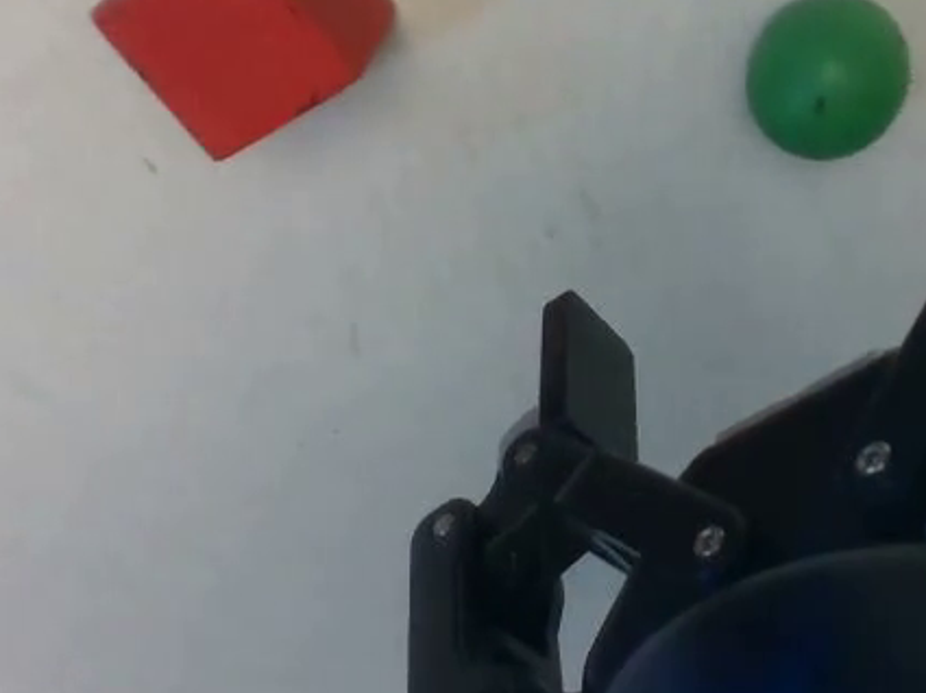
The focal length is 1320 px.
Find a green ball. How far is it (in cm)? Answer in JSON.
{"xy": [824, 75], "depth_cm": 34.1}
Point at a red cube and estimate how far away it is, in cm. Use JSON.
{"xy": [245, 9], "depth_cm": 32.8}
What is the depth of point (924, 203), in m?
0.41
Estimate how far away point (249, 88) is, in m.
0.34
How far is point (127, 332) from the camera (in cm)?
45.8
